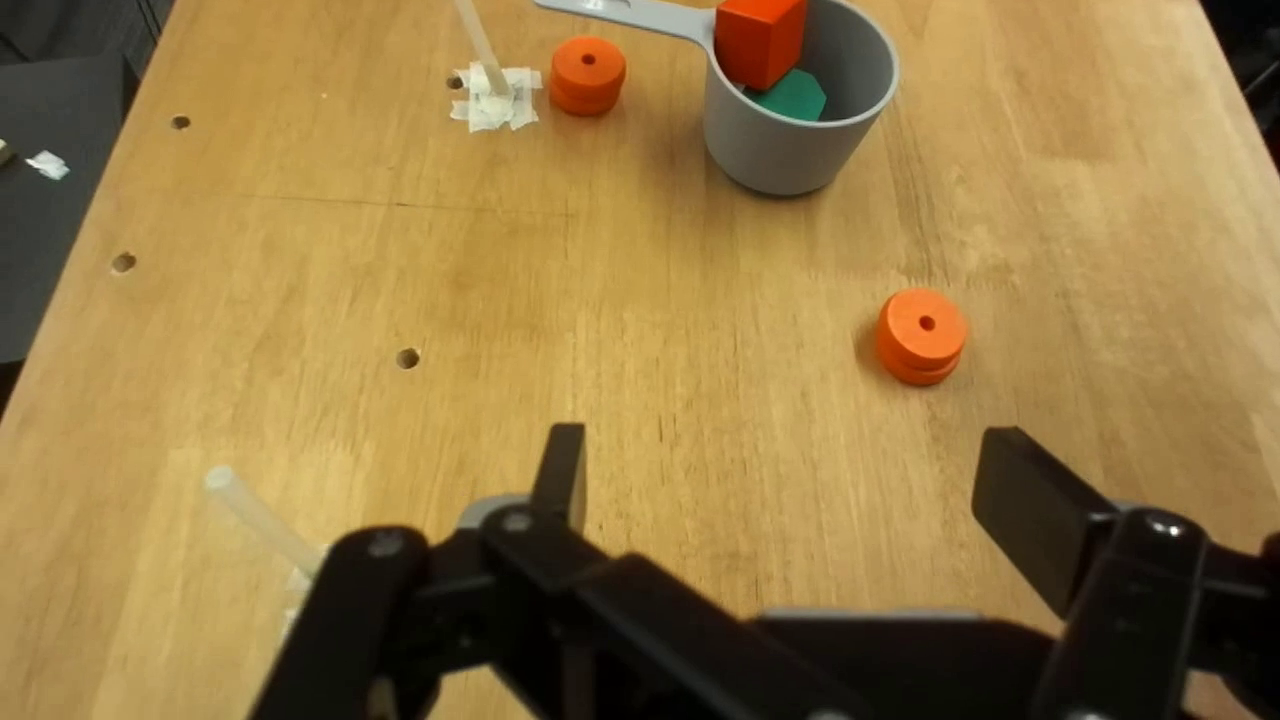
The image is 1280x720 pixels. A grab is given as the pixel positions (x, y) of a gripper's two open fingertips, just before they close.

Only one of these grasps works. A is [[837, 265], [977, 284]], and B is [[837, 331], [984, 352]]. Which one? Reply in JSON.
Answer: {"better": "B", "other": "misses"}

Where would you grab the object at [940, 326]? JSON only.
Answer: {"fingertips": [[857, 300], [969, 390]]}

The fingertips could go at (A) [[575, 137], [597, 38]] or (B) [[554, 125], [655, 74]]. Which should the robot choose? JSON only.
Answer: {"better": "A", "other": "blocked"}

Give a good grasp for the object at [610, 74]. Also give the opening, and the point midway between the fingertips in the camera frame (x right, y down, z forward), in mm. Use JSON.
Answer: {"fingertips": [[534, 112], [633, 57]], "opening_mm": 66, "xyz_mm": [-30, -145, 379]}

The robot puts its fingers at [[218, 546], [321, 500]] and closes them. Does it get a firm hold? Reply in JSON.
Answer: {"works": true}

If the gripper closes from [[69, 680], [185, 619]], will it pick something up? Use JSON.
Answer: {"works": false, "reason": "misses"}

